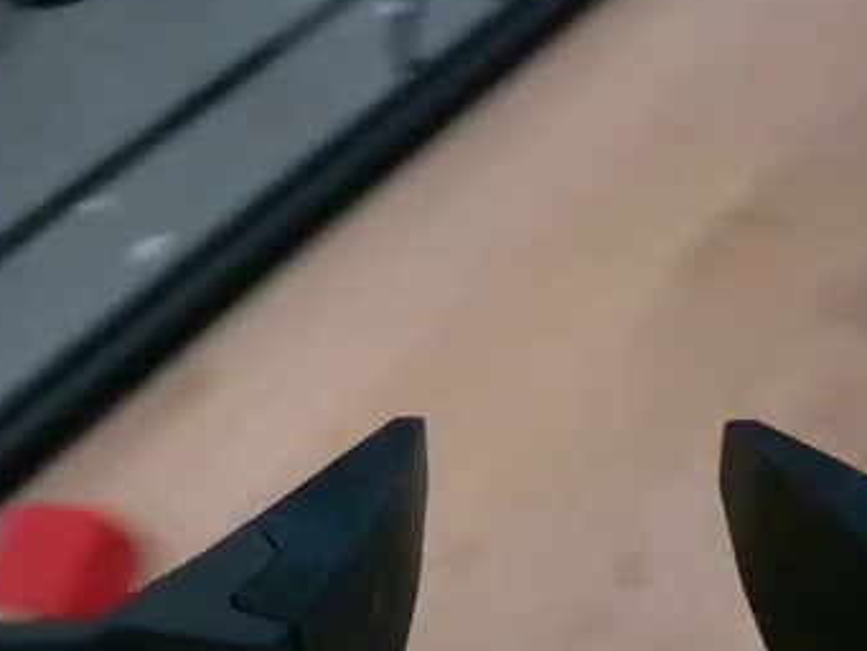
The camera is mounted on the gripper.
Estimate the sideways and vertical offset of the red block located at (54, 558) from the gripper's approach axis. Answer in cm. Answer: 13.0cm to the left, then 7.9cm down
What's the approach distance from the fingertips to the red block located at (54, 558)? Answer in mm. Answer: Approx. 89mm
